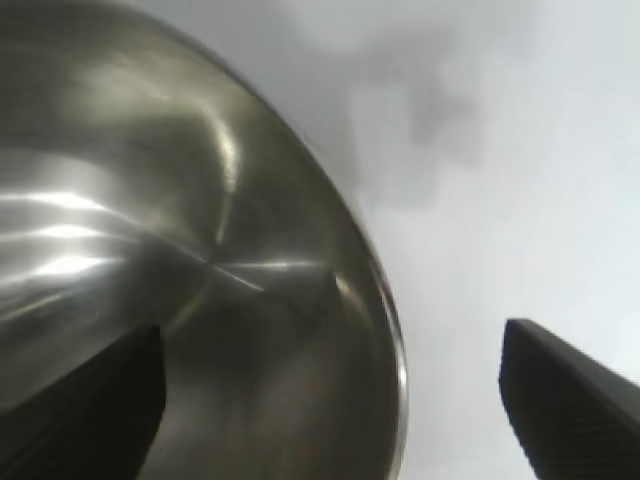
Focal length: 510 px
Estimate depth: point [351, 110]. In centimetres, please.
about 21.4cm
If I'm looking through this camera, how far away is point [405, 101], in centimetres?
about 20.8cm
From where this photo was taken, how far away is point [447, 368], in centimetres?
about 23.1cm
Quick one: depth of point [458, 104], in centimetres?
about 20.4cm
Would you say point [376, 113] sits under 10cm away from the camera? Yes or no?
no
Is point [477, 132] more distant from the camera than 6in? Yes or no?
yes
